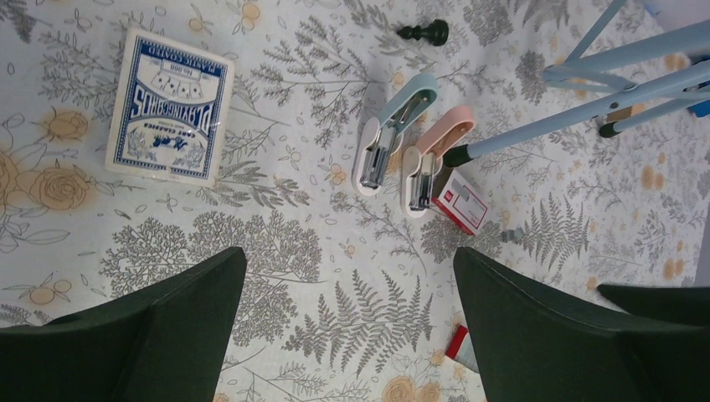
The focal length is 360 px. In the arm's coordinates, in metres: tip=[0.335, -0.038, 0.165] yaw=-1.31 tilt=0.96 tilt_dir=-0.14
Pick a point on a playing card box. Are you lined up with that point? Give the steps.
Playing card box: pixel (166, 137)
Spot straight below the gripper: (260, 224)
Gap right in the image ~ -0.066 m
Gap up in the image ~ 0.059 m
Image right, in the arm's axes = (cos(yaw), sin(yaw)) = (cos(-1.31), sin(-1.31)) = (0.258, -0.966)
Image up, in the arm's axes = (-sin(yaw), cos(yaw)) = (0.966, 0.258)
Move = gap right * image right + gap up * image up = -0.066 * (0.258, -0.966) + 0.059 * (0.966, 0.258) = (0.040, 0.079) m
New position = tip + move = (0.335, -0.038) + (0.040, 0.079) = (0.375, 0.041) m
Distance to move = sqrt(0.040**2 + 0.079**2) = 0.089 m
Lined up (within 0.02 m)? 0.089 >= 0.02, so no
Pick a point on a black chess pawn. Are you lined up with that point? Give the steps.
Black chess pawn: pixel (434, 33)
Spot straight below the gripper: (260, 224)
Gap right in the image ~ 0.154 m
Gap up in the image ~ 0.175 m
Image right, in the arm's axes = (cos(yaw), sin(yaw)) = (cos(-1.31), sin(-1.31)) = (0.258, -0.966)
Image up, in the arm's axes = (-sin(yaw), cos(yaw)) = (0.966, 0.258)
Move = gap right * image right + gap up * image up = 0.154 * (0.258, -0.966) + 0.175 * (0.966, 0.258) = (0.209, -0.104) m
New position = tip + move = (0.335, -0.038) + (0.209, -0.104) = (0.544, -0.142) m
Distance to move = sqrt(0.209**2 + (-0.104)**2) = 0.233 m
Lined up (within 0.02 m)? 0.233 >= 0.02, so no
